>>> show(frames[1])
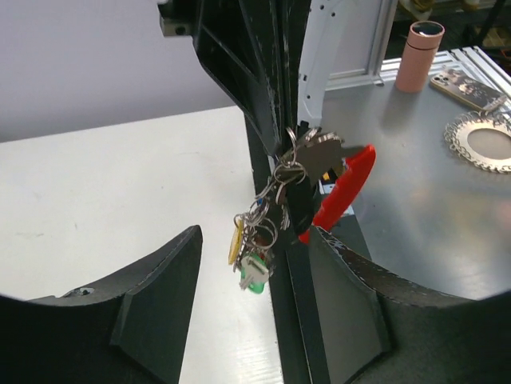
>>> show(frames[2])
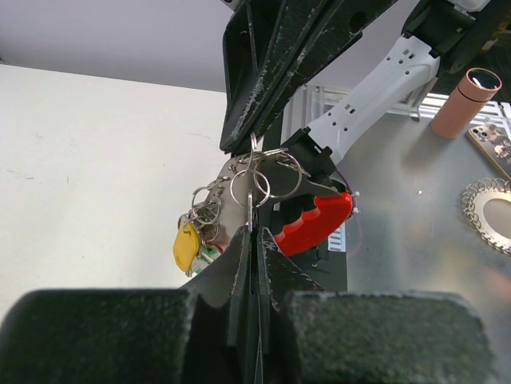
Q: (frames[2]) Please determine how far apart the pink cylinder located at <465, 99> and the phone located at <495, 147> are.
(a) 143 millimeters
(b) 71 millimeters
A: a
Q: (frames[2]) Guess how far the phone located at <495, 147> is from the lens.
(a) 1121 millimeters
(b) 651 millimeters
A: b
